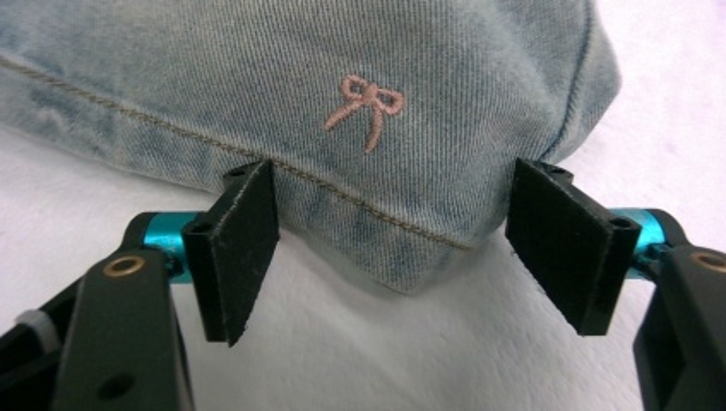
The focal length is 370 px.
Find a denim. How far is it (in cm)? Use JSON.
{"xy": [182, 89], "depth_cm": 9.4}
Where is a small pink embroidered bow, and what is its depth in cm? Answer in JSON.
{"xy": [362, 91], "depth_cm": 8.8}
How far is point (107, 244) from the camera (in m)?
0.10
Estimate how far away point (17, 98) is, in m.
0.10
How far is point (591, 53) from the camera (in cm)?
9.5
